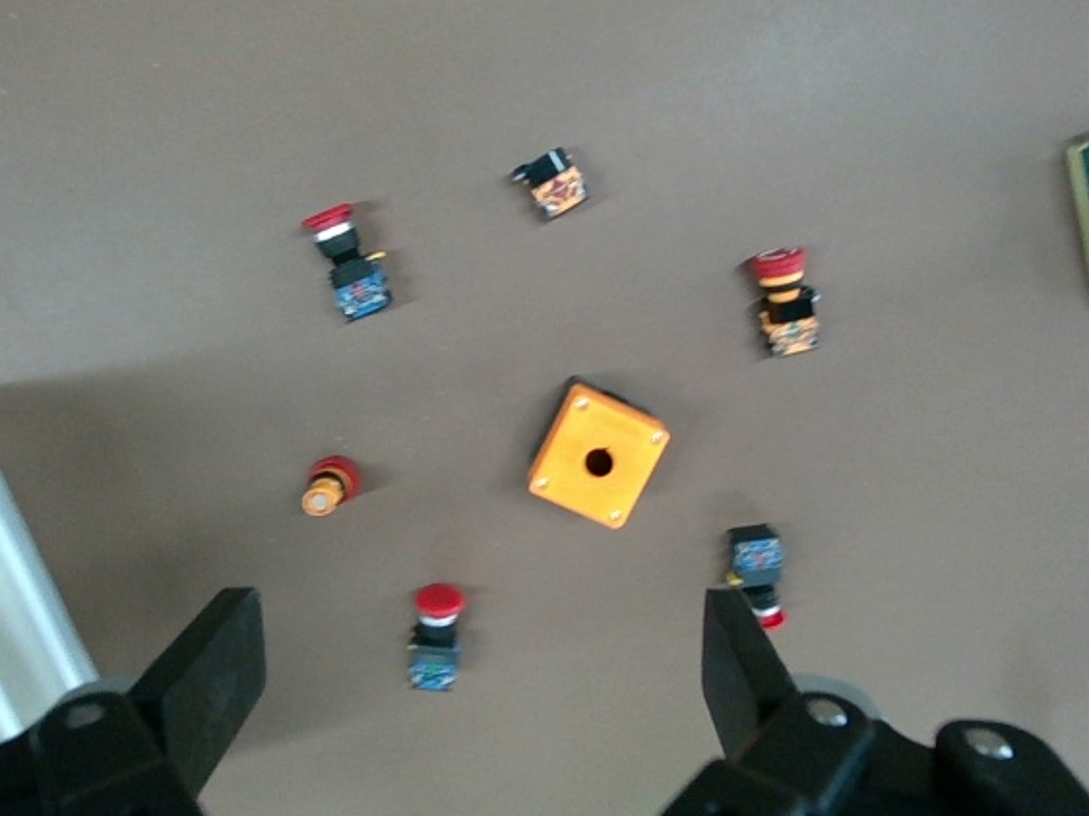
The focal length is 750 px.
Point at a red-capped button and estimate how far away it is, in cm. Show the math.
Position in the image: (438, 601)
Edge pixels: (415, 601), (464, 601)
Size in the image = 464 - 415 = 49 px
Real size: about 3.7 cm
Distance from the camera = focal length * real size / size in the image = 750 * 3.7 / 49 = 56.6 cm
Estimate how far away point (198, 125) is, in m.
0.525
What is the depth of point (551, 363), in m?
0.570
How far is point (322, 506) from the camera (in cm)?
53.8
